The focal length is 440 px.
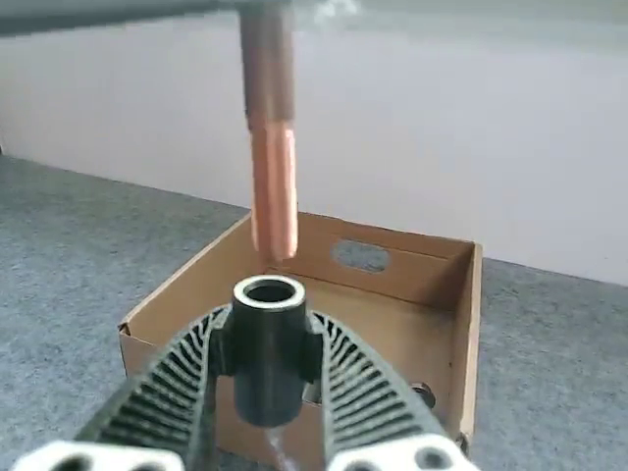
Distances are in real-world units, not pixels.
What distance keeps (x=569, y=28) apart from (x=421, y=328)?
259 millimetres

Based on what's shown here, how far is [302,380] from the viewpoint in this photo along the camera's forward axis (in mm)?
118

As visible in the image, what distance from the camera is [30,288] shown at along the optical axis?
1.232ft

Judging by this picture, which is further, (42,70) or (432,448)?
(42,70)

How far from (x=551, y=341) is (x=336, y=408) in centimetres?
31.0

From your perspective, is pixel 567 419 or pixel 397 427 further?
pixel 567 419

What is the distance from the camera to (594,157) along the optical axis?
0.375 meters

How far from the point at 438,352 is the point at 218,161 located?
0.333m

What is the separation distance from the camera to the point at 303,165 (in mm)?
486

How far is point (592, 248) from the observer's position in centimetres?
40.6

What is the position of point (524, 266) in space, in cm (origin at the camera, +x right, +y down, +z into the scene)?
(21.2, 3.8, 43.6)

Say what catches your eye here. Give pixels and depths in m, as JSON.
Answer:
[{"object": "black cylindrical sleeve", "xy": [267, 369], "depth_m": 0.113}]

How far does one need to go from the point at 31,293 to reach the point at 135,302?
89 millimetres

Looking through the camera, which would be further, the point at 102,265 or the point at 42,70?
the point at 42,70

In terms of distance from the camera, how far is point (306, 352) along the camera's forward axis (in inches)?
4.55

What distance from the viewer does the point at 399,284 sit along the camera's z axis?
37.2 centimetres

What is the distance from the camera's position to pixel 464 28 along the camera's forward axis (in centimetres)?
37.4

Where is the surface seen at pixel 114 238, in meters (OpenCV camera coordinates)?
(-0.197, 0.012, 0.457)
